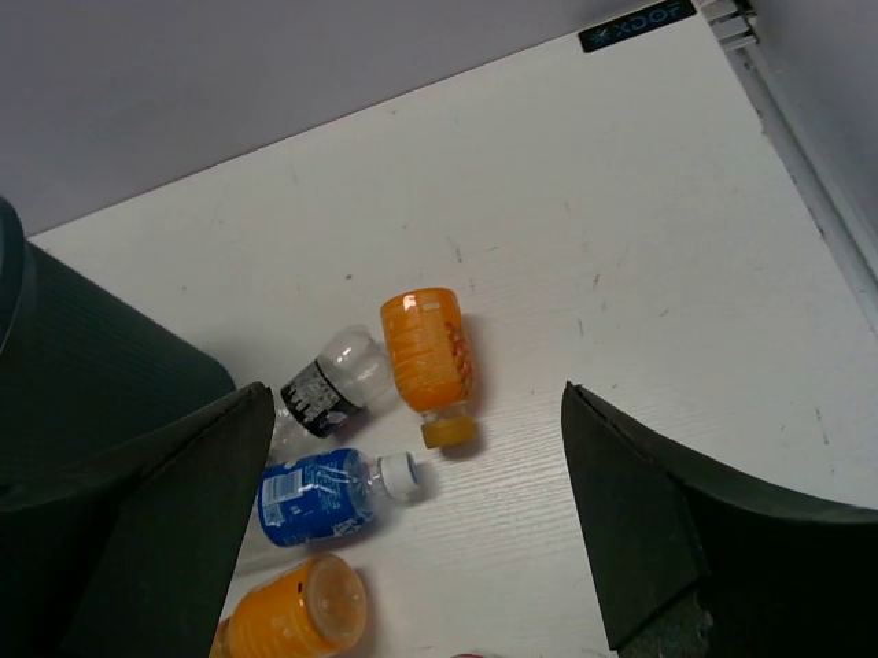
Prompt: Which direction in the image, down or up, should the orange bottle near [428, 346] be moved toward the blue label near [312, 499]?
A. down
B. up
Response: A

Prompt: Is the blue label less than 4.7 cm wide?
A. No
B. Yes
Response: A

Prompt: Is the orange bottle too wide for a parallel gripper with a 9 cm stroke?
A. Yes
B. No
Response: B

